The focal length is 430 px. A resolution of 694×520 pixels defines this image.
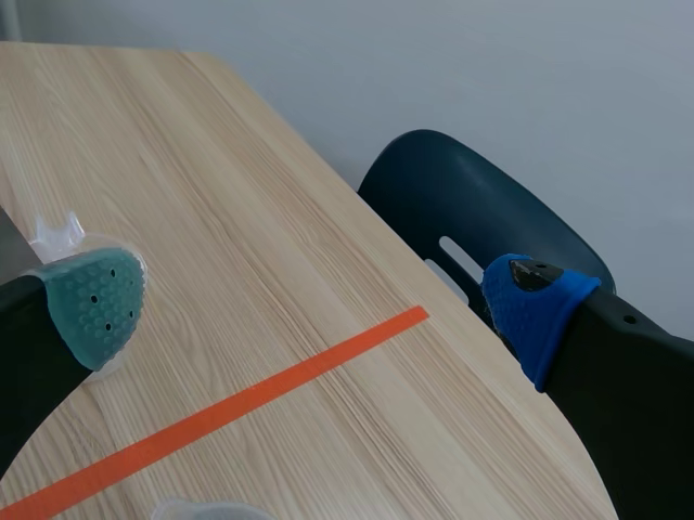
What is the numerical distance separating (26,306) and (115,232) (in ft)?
1.339

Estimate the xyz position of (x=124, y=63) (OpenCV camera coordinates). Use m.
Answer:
(-0.373, -0.317, 0.681)

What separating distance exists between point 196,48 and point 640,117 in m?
1.057

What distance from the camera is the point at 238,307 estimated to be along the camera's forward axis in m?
0.420

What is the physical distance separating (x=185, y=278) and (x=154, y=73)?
449 mm

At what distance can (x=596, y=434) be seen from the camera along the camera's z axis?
8.3 cm

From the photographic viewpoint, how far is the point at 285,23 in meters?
0.957

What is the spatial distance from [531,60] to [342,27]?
0.420m

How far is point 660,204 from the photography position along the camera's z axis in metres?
1.048

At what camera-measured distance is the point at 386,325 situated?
0.464 m

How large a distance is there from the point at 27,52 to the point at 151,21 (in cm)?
50.3

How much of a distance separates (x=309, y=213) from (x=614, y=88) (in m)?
0.779

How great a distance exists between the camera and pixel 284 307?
438 millimetres

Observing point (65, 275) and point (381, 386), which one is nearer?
point (65, 275)

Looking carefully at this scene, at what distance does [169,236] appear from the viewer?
1.495 feet

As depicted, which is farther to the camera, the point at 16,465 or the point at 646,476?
the point at 16,465

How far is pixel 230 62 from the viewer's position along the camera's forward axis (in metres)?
1.047

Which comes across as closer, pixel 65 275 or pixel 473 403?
pixel 65 275

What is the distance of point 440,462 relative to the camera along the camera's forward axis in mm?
371

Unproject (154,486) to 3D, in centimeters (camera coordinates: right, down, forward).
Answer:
(-13.9, 16.0, 29.2)

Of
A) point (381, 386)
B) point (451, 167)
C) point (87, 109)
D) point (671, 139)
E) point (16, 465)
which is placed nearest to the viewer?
point (16, 465)

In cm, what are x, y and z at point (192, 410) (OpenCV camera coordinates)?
(-12.9, 12.2, 33.7)

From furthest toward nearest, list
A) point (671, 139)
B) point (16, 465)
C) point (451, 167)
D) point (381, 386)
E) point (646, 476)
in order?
point (671, 139)
point (451, 167)
point (381, 386)
point (16, 465)
point (646, 476)
